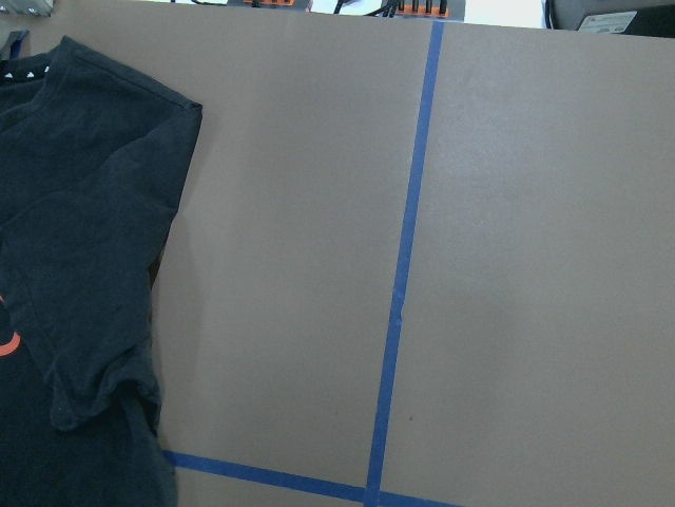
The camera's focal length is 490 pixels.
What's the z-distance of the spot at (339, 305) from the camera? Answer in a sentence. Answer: The spot at (339, 305) appears at a camera distance of 38.3 cm.
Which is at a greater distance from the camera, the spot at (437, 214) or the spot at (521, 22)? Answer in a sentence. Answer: Between the spot at (437, 214) and the spot at (521, 22), the greater distance from the camera belongs to the spot at (521, 22).
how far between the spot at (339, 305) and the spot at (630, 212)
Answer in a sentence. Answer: A string stretched from the spot at (339, 305) to the spot at (630, 212) would measure 24.2 cm.
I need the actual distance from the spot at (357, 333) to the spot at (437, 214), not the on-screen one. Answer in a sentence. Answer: The real-world distance between the spot at (357, 333) and the spot at (437, 214) is approximately 11.6 cm.
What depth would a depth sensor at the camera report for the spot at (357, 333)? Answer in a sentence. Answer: Looking through the camera, the spot at (357, 333) is about 37.7 cm away.
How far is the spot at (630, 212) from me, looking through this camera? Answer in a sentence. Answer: From the lens, the spot at (630, 212) is about 38.6 cm away.
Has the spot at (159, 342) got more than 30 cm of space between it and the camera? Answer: yes
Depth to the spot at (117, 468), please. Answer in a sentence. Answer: From where the picture was taken, the spot at (117, 468) is about 36.3 cm away.
